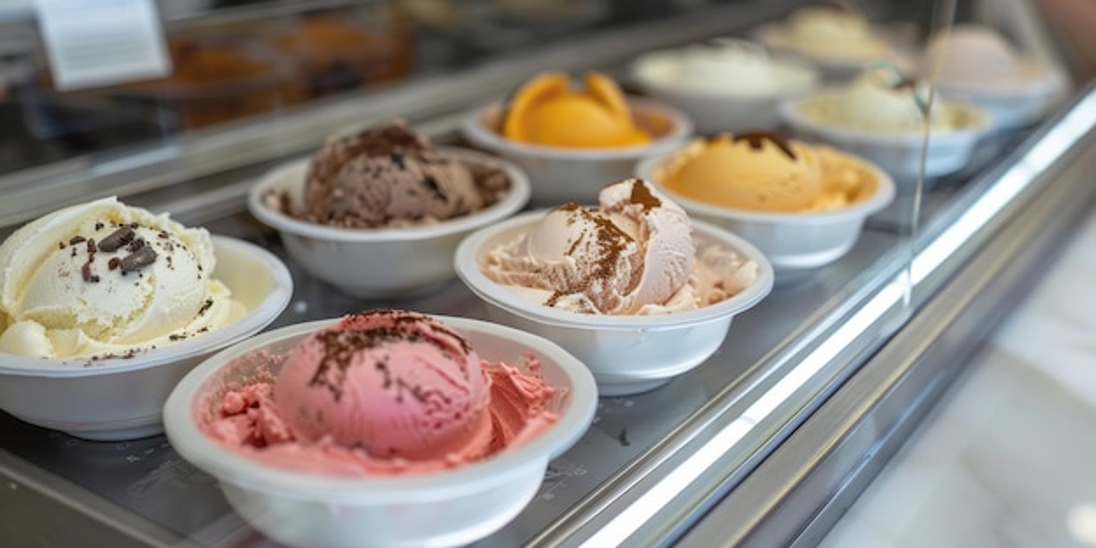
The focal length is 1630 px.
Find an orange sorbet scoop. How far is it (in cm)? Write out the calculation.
Pixel: (571, 114)
Opposite edges: (510, 109), (650, 135)
Size in the image = √((650 − 510)² + (135 − 109)²) = 142 px
Real size ≈ 6.7 cm
Distance = focal length × real size / size in the image = 1630 × 6.7 / 142 = 76.9 cm
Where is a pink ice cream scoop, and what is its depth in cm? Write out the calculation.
Pixel: (387, 389)
Opposite edges: (279, 373), (487, 403)
Size in the image = √((487 − 279)² + (403 − 373)²) = 210 px
Real size ≈ 6.2 cm
Distance = focal length × real size / size in the image = 1630 × 6.2 / 210 = 48.1 cm
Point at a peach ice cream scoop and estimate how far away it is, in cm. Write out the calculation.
Pixel: (767, 174)
Opposite edges: (659, 168), (878, 182)
Size in the image = √((878 − 659)² + (182 − 168)²) = 219 px
Real size ≈ 9.2 cm
Distance = focal length × real size / size in the image = 1630 × 9.2 / 219 = 68.5 cm
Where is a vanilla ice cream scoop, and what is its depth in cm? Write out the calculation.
Pixel: (604, 252)
Opposite edges: (487, 272), (692, 240)
Size in the image = √((692 − 487)² + (272 − 240)²) = 207 px
Real size ≈ 7.3 cm
Distance = focal length × real size / size in the image = 1630 × 7.3 / 207 = 57.5 cm
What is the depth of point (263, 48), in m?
0.86
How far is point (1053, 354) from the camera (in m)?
0.71
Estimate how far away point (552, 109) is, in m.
0.76
